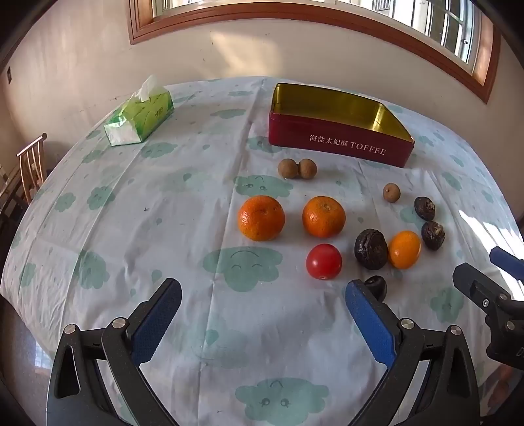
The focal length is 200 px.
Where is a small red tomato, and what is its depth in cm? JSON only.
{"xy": [324, 259], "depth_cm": 15.3}
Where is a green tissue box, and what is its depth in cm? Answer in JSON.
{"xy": [142, 113], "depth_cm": 27.8}
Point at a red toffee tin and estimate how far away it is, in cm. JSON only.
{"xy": [337, 123], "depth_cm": 23.5}
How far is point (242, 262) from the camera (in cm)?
17.6
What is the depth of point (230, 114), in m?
0.341
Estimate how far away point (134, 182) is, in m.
0.237
